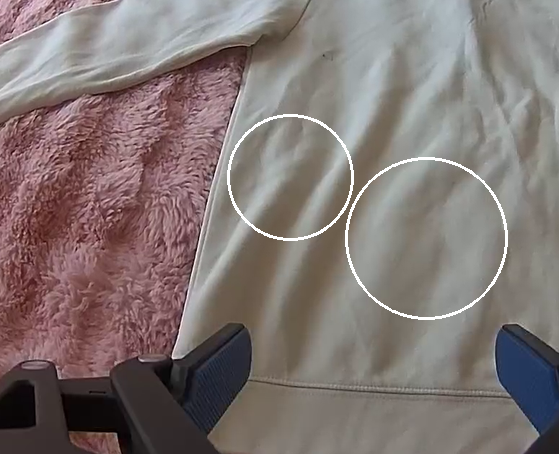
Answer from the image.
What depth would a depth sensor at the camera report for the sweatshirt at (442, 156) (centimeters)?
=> 38.3
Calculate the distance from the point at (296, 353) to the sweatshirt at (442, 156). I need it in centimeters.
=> 18.1
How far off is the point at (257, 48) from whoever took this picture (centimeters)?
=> 47.3
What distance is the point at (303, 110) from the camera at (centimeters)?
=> 42.3
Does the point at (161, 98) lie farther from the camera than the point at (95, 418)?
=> yes
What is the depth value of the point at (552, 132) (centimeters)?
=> 38.6
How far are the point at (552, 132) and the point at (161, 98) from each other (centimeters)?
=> 32.8
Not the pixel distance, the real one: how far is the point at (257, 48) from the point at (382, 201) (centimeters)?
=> 20.1
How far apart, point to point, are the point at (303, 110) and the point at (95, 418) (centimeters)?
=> 35.7
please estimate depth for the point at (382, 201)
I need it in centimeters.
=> 37.0
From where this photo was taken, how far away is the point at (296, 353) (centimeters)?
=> 31.9
